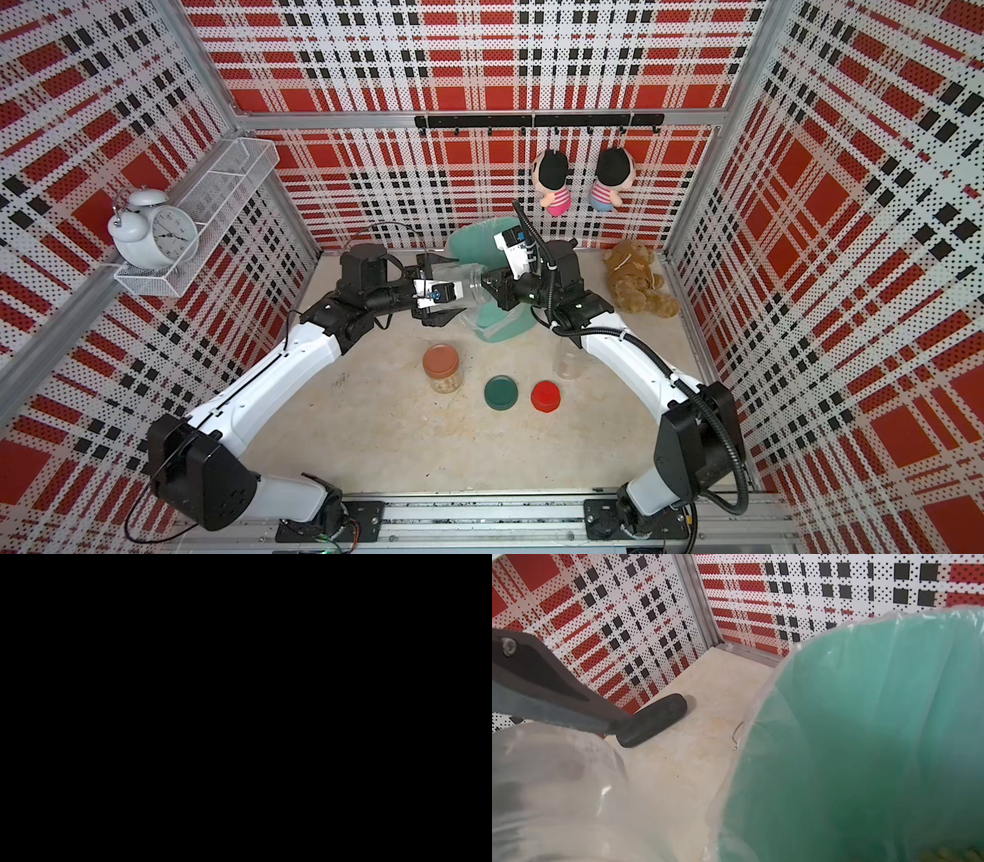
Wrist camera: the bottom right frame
- the surface at (905, 572) camera depth (millimeters): 467
- the surface at (913, 566) distance from the surface at (905, 572) (millimeters): 13
- direct distance the surface at (601, 559)–the surface at (929, 585) (millimeters): 550
- distance from camera to the surface at (782, 754) (millimeters): 230
- true distance the surface at (983, 579) to the surface at (803, 583) (millimeters): 239
- the surface at (983, 579) distance from lens (millimeters): 419
